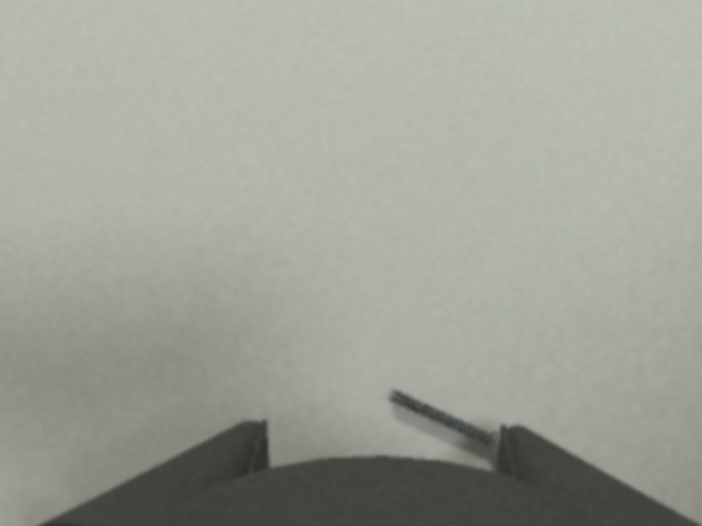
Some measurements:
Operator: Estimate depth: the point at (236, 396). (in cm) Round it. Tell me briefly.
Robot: The point at (236, 396) sits 17 centimeters from the camera.
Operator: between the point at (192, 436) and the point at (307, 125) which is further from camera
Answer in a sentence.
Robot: Of the two, the point at (192, 436) and the point at (307, 125), the farther is the point at (192, 436).
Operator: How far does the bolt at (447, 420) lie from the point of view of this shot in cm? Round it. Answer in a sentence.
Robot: The distance between the lens and the bolt at (447, 420) is 16 centimeters.
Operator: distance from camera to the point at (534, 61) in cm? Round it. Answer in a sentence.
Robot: The z-distance from the camera to the point at (534, 61) is 14 centimeters.
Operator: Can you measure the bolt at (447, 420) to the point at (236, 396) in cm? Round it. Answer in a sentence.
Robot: Measured point to point, the bolt at (447, 420) and the point at (236, 396) are 5 centimeters apart.
